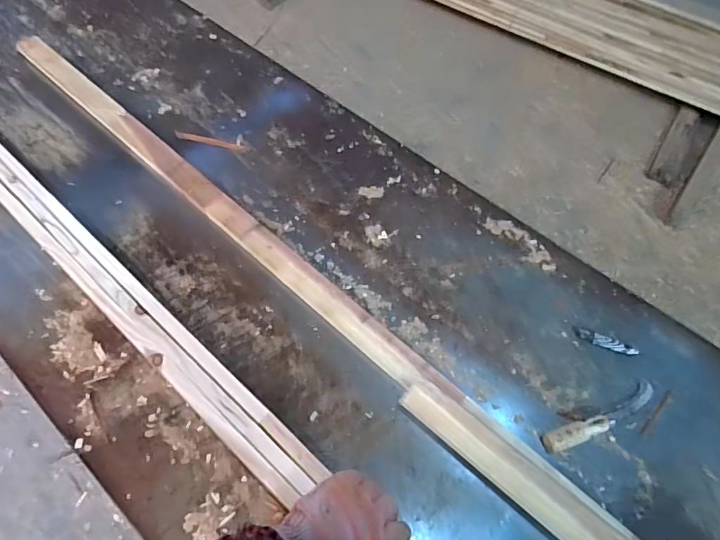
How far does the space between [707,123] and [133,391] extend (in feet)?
8.265

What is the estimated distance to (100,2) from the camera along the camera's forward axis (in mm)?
1089

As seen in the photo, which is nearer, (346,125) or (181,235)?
(181,235)

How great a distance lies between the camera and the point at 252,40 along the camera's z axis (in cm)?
226.5

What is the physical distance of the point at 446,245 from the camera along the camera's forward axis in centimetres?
76.2

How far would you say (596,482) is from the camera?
22.65 inches

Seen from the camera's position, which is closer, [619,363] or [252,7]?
[619,363]

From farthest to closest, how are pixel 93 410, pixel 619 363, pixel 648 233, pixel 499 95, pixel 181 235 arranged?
pixel 499 95 → pixel 648 233 → pixel 181 235 → pixel 619 363 → pixel 93 410

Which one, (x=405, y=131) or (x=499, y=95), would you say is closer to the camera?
(x=405, y=131)

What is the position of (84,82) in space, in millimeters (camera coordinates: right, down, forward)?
(-524, -356, 896)

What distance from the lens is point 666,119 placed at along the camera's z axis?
2148mm

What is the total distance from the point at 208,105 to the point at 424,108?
143.8cm

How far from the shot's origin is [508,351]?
0.668 m

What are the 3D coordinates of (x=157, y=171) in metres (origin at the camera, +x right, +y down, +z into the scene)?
(-0.342, -0.166, 0.796)

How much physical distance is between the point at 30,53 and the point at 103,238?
0.509 meters

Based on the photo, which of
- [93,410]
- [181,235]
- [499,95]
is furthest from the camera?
[499,95]

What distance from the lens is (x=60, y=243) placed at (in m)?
0.665

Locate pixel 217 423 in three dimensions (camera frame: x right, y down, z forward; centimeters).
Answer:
(-16.8, 18.1, 55.6)

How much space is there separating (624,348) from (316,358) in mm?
429

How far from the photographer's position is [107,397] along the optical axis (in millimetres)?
605

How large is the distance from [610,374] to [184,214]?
67.5cm

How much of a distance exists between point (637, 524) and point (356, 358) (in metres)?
0.385

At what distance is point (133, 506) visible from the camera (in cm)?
53.9
